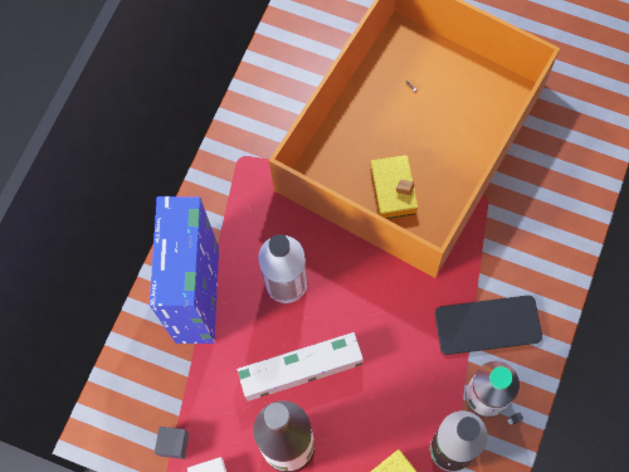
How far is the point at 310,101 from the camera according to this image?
151.2 cm

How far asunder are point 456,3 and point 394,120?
215 mm

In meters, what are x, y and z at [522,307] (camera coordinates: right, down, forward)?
(0.327, 0.113, 1.506)

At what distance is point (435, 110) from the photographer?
1.632 metres

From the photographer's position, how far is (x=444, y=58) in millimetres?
1665

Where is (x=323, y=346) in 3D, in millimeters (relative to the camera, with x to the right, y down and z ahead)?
(14, 167, 1460)

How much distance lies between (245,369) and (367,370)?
188mm

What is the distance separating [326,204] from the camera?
59.51 inches

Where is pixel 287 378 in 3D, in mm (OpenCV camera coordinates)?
(-40, 212, 1446)

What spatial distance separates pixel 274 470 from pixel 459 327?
35.5cm

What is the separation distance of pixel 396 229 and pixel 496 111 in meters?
0.333

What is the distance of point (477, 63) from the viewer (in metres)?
1.660

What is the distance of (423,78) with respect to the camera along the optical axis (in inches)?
65.06

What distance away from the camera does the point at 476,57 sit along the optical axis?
1.664m

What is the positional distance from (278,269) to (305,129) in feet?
0.893

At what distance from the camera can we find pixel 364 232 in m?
1.529

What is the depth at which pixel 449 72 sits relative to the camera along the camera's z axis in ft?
5.431
